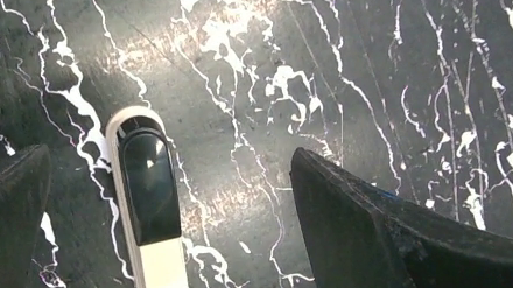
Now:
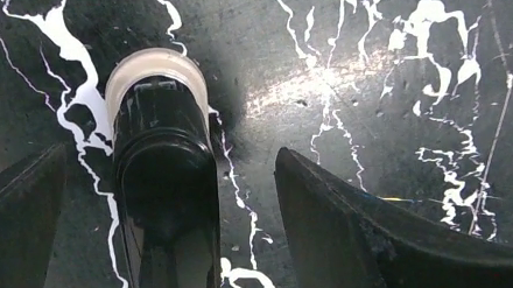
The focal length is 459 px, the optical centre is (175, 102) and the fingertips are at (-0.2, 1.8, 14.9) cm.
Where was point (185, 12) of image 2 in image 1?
[148, 83]
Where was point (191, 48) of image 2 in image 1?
[153, 103]
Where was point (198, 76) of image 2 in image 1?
[159, 118]
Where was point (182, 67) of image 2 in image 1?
[149, 112]
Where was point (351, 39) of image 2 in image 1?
[243, 91]
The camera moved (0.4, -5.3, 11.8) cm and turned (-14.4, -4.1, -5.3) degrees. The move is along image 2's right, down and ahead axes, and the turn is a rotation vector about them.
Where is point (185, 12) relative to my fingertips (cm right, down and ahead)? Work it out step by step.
Same point in image 1: (148, 83)
Lens distortion: small
Corrected for the turn = (148, 83) rotated by (14.4, 4.1, 5.3) degrees = (188, -37)
Disparity in y = -37 - 12 = -49 px
Pixels from centre = -37 - 102 = -139 px
Depth = (focal length * move down - pixels from centre * move ahead) / disparity = (459 * (-5.3) - (-139) * 11.8) / (-49) = (-2432.7 - (-1640.2)) / (-49) = -792.5 / (-49) = 16.2 cm
Right of the camera = (x - centre x) * depth / focal length = (185 - 175) * 16.2 / 459 = 0.4 cm
Down from the camera = (y - centre y) * depth / focal length = (12 - 102) * 16.2 / 459 = -3.2 cm
Offset = (right, down, depth) - fingertips = (0.4, -3.2, 16.2) - (-0.2, 1.8, 14.9) = (0.6, -5.0, 1.3) cm
Between the fingers? no
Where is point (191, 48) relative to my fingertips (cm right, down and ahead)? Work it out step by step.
Same point in image 1: (153, 103)
Lens distortion: small
Corrected for the turn = (153, 103) rotated by (14.4, 4.1, 5.3) degrees = (191, -15)
Disparity in y = -15 - 48 = -63 px
Pixels from centre = -15 - 102 = -117 px
Depth = (focal length * move down - pixels from centre * move ahead) / disparity = (459 * (-5.3) - (-117) * 11.8) / (-63) = (-2432.7 - (-1380.6)) / (-63) = -1052.1 / (-63) = 16.7 cm
Right of the camera = (x - centre x) * depth / focal length = (191 - 175) * 16.7 / 459 = 0.6 cm
Down from the camera = (y - centre y) * depth / focal length = (48 - 102) * 16.7 / 459 = -2.0 cm
Offset = (right, down, depth) - fingertips = (0.6, -2.0, 16.7) - (-0.2, 1.8, 14.9) = (0.8, -3.8, 1.8) cm
Between the fingers? no
